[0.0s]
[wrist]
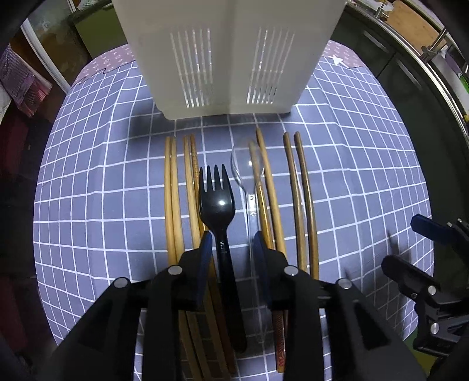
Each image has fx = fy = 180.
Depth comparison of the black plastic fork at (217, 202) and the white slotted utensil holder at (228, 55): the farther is the black plastic fork.
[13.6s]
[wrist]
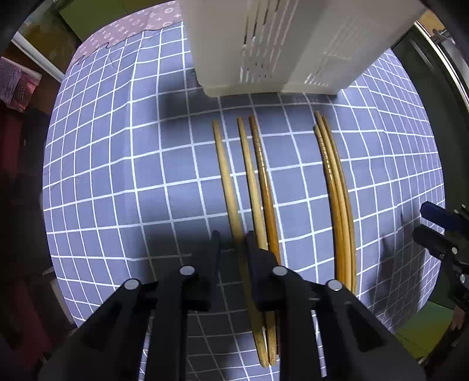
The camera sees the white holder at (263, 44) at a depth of eight centimetres.
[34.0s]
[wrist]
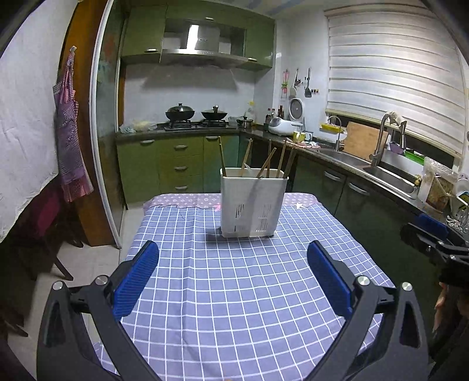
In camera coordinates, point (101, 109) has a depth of one hundred centimetres.
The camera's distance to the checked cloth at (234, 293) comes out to twenty-nine centimetres.
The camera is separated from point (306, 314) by twenty-four centimetres.
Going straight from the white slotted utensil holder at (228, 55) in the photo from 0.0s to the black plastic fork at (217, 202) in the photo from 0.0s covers eleven centimetres.
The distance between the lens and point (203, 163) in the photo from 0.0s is fifteen centimetres.
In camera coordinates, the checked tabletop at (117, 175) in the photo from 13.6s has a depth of thirteen centimetres.
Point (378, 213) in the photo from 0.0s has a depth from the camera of fifteen centimetres.
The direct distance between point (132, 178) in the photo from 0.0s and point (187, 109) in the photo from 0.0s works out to eight centimetres.
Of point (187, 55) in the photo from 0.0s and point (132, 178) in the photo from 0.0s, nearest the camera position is point (187, 55) in the photo from 0.0s.
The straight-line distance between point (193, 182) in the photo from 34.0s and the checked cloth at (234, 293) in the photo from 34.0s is one hundred seventy-three centimetres.
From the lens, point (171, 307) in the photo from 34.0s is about twenty-five centimetres away.
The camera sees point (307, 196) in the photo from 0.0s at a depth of fifteen centimetres.
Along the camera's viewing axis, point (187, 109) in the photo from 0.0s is fifteen centimetres out.
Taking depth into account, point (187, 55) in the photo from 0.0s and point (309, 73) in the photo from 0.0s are nine centimetres apart.
